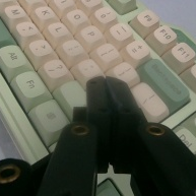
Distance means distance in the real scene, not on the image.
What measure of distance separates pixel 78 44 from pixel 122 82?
0.207ft

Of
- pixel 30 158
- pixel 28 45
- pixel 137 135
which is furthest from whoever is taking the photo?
pixel 28 45

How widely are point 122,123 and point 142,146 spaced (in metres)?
0.01

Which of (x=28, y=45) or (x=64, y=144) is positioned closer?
(x=64, y=144)

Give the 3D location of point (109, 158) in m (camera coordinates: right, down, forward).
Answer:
(0.004, 0.022, 0.083)

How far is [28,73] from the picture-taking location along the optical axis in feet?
0.43

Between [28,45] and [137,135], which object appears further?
[28,45]

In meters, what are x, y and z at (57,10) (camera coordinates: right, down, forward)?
(-0.031, -0.067, 0.164)

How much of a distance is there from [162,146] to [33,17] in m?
0.13

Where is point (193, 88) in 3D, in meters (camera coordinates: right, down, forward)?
(0.064, -0.006, 0.151)

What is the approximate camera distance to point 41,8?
15.8cm

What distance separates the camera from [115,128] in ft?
0.26

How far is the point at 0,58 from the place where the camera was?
0.13 m

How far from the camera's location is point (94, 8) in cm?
16.6

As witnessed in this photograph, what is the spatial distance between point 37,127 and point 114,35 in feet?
0.27

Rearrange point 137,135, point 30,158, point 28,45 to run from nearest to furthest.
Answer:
point 137,135 → point 30,158 → point 28,45

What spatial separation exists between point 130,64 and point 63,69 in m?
0.05

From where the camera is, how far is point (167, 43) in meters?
0.16

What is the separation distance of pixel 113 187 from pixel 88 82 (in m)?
0.06

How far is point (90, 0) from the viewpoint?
168 millimetres

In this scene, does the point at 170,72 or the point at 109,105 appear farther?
the point at 170,72

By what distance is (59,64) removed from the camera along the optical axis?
0.14 m

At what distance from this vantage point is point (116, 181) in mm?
113
